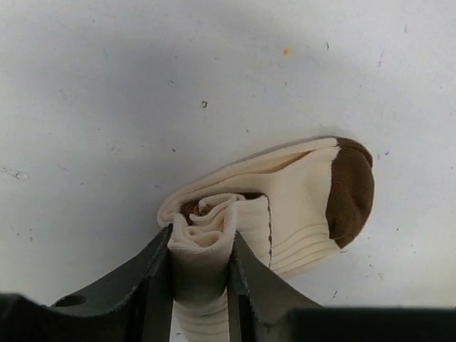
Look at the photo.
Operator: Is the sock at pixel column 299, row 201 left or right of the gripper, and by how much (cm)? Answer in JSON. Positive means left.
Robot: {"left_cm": -4.8}
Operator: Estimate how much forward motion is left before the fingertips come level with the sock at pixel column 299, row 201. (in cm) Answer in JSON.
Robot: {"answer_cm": 3.3}
